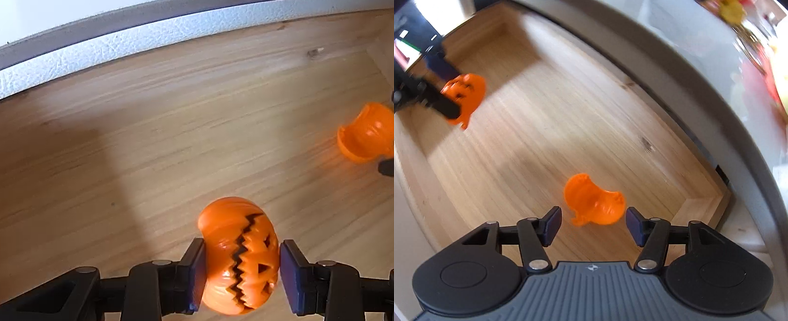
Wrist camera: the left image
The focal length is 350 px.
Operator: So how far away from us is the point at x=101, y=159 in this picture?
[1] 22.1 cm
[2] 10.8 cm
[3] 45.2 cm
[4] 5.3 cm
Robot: 1
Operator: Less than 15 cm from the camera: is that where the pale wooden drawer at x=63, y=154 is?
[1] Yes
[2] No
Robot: 2
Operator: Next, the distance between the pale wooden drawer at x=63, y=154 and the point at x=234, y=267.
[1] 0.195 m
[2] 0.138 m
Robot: 2
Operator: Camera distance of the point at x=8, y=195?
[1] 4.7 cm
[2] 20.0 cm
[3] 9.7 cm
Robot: 2
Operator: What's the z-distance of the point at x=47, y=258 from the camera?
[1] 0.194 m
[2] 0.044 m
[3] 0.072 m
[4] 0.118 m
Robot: 1
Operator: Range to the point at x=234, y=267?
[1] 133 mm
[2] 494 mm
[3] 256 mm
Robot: 1
